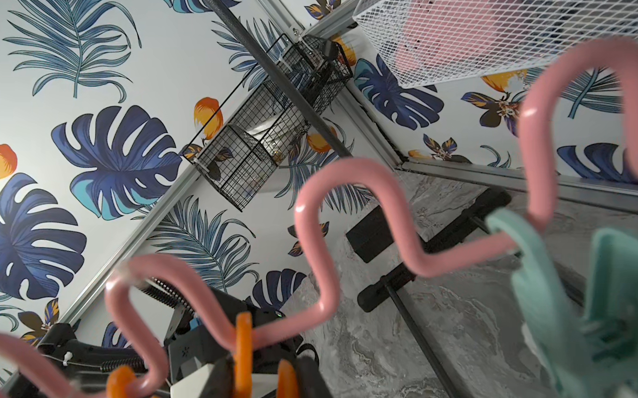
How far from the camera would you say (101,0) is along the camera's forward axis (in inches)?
21.59

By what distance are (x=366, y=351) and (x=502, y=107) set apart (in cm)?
44.4

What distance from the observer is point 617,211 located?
0.483m

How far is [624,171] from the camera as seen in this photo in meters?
0.505

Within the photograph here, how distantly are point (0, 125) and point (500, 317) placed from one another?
91.3cm

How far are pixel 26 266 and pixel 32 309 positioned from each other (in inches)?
3.78

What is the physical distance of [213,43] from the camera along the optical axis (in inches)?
25.94

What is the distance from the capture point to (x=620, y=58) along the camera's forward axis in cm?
8.7

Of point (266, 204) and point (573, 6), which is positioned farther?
point (266, 204)

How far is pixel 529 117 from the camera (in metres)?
0.087

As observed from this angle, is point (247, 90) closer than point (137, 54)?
No

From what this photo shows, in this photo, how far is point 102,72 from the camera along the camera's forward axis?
57.0 centimetres

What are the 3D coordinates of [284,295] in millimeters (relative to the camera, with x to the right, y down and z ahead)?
(-103, 253, 869)

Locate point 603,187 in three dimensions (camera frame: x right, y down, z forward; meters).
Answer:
(0.401, -0.015, 0.523)

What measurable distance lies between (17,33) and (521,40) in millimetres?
777

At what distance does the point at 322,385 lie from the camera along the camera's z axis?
8.2 cm

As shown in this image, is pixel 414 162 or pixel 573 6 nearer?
pixel 573 6

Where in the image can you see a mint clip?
(590, 326)
